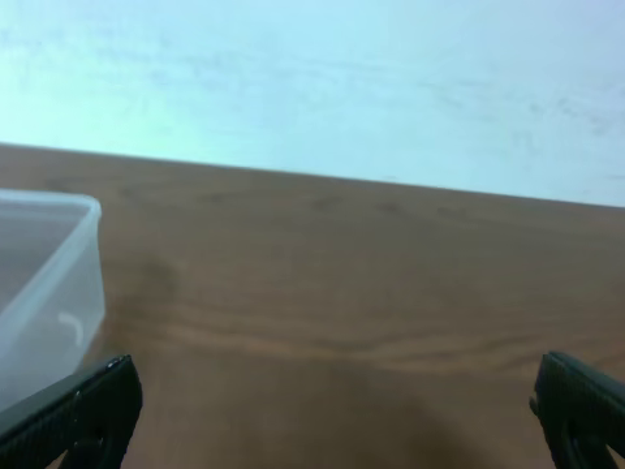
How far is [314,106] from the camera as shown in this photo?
0.567m

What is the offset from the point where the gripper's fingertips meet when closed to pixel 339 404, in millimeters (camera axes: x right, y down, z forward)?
(15, 83, 196)

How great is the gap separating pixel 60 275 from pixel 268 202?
0.310 m

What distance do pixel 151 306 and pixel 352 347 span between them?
0.170 m

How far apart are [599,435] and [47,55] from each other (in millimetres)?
686

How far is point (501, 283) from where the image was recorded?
42.7 cm

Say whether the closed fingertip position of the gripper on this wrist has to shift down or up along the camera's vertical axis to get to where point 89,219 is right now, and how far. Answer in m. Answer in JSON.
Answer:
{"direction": "up", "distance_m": 0.044}

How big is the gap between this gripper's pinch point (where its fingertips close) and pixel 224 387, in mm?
224

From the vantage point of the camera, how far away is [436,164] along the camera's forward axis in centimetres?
60.1

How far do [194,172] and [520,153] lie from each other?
45.8cm

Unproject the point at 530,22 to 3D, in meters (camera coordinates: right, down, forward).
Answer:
(0.266, -0.258, 0.498)

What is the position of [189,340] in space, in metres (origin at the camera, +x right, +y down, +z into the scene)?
(-0.095, 0.082, 0.331)

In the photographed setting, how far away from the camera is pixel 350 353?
33.2 centimetres

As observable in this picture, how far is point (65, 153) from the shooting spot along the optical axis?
24.19 inches

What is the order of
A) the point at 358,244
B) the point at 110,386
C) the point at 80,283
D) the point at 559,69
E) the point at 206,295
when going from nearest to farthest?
the point at 110,386 < the point at 80,283 < the point at 206,295 < the point at 358,244 < the point at 559,69

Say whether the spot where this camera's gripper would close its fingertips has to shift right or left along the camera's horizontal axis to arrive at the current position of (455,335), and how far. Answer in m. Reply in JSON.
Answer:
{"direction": "right", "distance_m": 0.119}

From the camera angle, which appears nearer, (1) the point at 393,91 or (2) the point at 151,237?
(2) the point at 151,237

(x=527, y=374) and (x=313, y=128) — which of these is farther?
(x=313, y=128)

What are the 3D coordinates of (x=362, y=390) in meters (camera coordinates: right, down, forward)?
(0.036, 0.112, 0.302)

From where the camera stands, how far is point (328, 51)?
1.733ft

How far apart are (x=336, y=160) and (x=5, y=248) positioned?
404 millimetres

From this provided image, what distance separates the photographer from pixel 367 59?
1.742 ft

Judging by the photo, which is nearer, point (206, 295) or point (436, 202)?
point (206, 295)

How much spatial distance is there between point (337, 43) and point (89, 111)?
1.165ft

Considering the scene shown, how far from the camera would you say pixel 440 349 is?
0.342 m

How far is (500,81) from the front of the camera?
536 millimetres

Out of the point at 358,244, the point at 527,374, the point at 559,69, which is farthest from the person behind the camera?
the point at 559,69
